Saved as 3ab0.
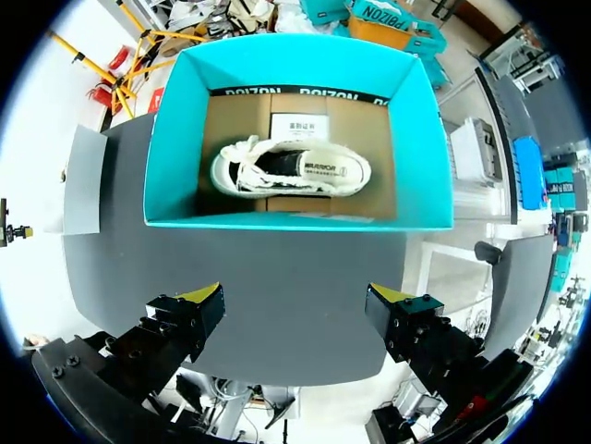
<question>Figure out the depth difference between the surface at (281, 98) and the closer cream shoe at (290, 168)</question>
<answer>7.4 cm</answer>
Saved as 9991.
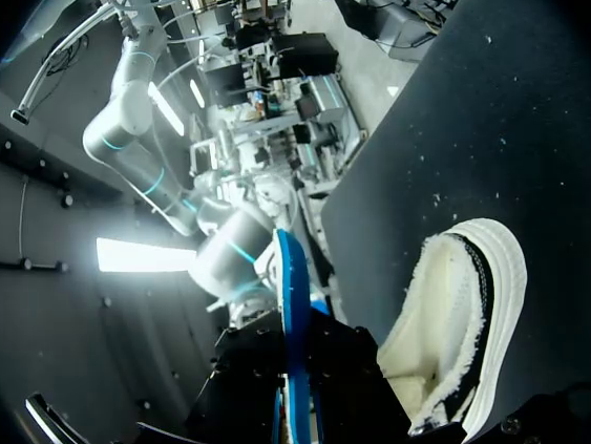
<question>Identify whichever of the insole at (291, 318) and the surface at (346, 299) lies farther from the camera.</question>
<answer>The surface at (346, 299)</answer>
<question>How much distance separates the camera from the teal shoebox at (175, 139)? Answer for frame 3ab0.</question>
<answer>24.4 cm</answer>
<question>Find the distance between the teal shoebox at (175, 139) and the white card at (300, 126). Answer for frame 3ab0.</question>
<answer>22.5 cm</answer>
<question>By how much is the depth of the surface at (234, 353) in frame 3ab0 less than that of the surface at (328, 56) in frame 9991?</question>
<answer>124.8 cm</answer>
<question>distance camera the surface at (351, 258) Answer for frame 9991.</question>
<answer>48.2 cm</answer>
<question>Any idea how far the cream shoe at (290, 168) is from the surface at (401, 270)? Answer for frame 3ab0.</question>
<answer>29.6 cm</answer>
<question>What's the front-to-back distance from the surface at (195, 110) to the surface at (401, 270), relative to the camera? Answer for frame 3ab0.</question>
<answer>6.3 cm</answer>
